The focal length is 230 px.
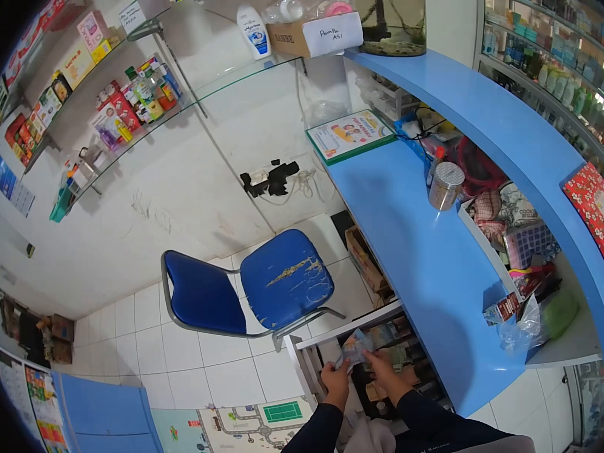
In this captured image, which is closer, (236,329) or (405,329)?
(405,329)

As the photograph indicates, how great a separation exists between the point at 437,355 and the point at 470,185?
20.60 inches

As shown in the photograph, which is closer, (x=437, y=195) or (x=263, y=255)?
(x=437, y=195)

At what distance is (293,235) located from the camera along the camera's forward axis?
106.9 cm

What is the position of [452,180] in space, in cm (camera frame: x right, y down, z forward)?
(40.7, -12.8, 53.1)

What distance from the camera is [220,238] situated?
151.7 cm

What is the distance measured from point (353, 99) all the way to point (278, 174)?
21.79 inches

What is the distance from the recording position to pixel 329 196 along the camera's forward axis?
52.97 inches

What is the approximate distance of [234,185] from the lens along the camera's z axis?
47.53 inches

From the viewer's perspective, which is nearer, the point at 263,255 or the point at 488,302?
the point at 488,302

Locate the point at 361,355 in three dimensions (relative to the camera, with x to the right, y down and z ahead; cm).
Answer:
(15.7, 35.6, 55.1)

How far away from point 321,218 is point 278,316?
0.80 meters

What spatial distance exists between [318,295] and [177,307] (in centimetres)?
53.7

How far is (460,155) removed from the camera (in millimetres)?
549

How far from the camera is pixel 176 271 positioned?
748 millimetres

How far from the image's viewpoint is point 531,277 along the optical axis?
1.388 feet

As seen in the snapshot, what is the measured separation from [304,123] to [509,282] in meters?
1.02

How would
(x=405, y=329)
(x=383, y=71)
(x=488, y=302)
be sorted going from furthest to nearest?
(x=405, y=329)
(x=383, y=71)
(x=488, y=302)

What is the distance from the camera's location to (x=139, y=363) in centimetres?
146.4

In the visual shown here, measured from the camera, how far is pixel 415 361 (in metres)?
0.55

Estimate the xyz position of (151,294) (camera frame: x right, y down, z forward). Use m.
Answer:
(-1.361, 0.593, 1.703)

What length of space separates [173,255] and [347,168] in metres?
0.72

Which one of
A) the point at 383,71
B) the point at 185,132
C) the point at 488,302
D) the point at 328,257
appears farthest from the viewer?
the point at 328,257
